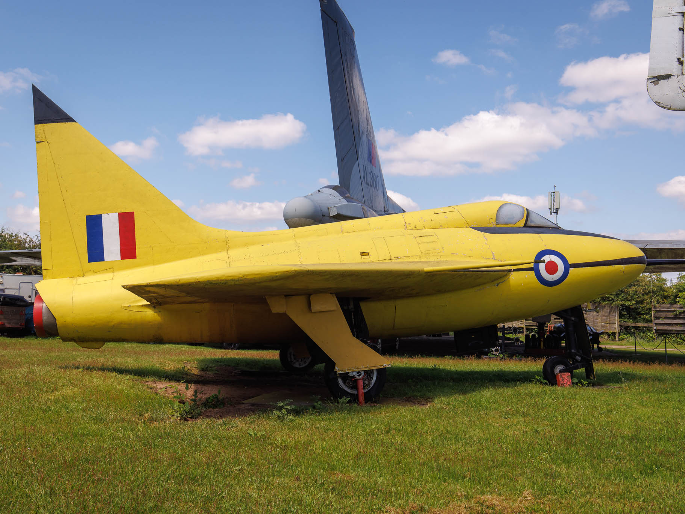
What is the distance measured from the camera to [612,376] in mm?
11155

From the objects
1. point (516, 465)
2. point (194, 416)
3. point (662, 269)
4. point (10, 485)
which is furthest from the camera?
point (662, 269)

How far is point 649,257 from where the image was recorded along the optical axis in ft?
59.0

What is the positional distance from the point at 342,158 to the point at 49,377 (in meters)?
11.4

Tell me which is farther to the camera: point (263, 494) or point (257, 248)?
point (257, 248)

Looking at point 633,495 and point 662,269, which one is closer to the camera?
point 633,495

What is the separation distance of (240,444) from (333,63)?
13946 mm

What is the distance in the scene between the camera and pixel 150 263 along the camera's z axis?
872 centimetres

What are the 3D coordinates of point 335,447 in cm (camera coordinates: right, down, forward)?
(-8, 207, 531)

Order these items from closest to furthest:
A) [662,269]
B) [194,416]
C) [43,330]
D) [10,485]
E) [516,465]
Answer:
[10,485], [516,465], [194,416], [43,330], [662,269]

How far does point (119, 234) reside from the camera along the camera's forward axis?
346 inches

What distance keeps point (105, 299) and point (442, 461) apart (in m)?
6.34

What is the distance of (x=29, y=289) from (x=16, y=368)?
69.5 feet

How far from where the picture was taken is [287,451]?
202 inches

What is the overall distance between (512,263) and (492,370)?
15.9ft

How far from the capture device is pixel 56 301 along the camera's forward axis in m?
8.38

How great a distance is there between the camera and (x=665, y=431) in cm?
601

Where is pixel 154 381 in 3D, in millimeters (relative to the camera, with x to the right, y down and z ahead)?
(-3782, 2510, 9685)

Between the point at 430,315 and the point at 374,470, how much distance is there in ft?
15.4

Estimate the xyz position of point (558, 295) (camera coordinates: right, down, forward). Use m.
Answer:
(3.97, 0.70, 9.10)

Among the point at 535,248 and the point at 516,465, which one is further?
the point at 535,248

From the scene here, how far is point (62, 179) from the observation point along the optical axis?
29.4 ft

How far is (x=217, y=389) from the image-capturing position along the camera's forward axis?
941 cm
